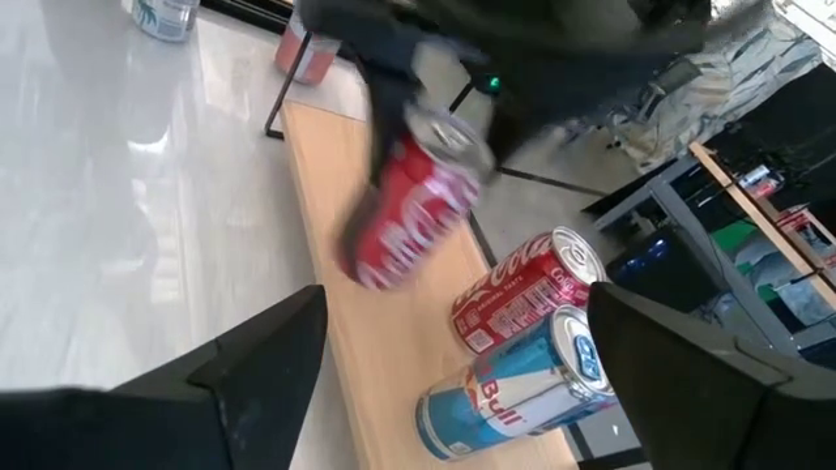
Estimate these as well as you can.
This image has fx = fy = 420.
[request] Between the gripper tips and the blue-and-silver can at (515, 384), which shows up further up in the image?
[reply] the gripper tips
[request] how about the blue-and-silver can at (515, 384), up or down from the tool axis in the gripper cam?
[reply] down
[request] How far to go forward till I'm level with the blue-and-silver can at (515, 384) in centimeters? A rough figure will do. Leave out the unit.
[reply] 10
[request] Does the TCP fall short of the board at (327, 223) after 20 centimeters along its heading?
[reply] yes
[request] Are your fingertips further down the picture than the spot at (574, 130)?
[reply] yes
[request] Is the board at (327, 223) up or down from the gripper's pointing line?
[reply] down
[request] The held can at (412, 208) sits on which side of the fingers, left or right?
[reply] left
